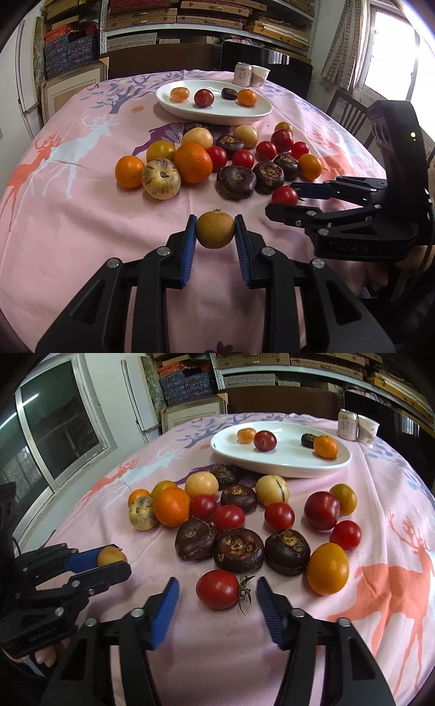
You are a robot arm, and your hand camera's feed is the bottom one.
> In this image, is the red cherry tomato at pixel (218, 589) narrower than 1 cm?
no
